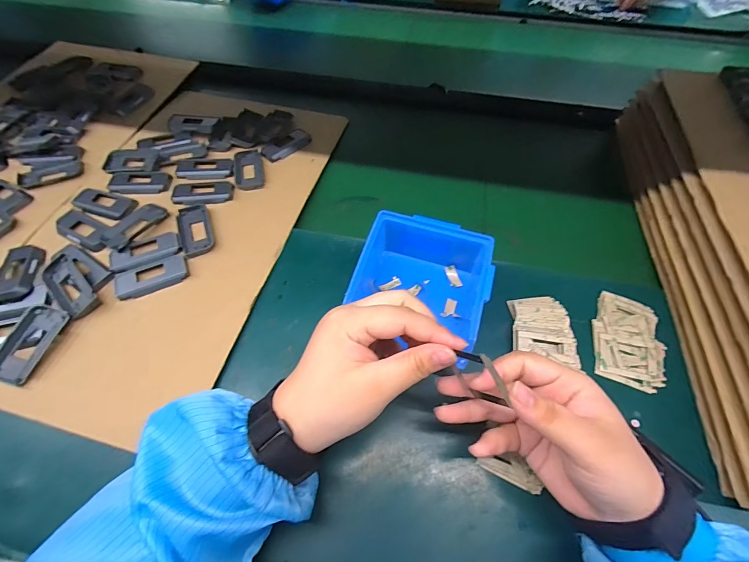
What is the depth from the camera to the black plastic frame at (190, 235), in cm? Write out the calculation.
Edge pixels: (190, 207), (201, 255)
Physical size parallel to the image plane ≈ 5.9 cm
Apparent size = √((201 − 190)² + (255 − 207)²) = 49 px
Focal length ≈ 350 px
Distance = focal length × physical size ÷ apparent size = 350 × 5.9 ÷ 49 = 42.1 cm
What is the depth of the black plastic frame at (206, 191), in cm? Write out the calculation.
Edge pixels: (171, 196), (233, 191)
Physical size parallel to the image plane ≈ 8.0 cm
Apparent size = √((233 − 171)² + (196 − 191)²) = 62 px
Distance = focal length × physical size ÷ apparent size = 350 × 8.0 ÷ 62 = 45.2 cm
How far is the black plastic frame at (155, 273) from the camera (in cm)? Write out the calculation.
Edge pixels: (114, 290), (188, 265)
Physical size parallel to the image plane ≈ 8.6 cm
Apparent size = √((188 − 114)² + (290 − 265)²) = 78 px
Distance = focal length × physical size ÷ apparent size = 350 × 8.6 ÷ 78 = 38.6 cm
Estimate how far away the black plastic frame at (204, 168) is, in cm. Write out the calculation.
Edge pixels: (175, 169), (233, 169)
Physical size parallel to the image plane ≈ 7.7 cm
Apparent size = 233 − 175 = 58 px
Distance = focal length × physical size ÷ apparent size = 350 × 7.7 ÷ 58 = 46.5 cm
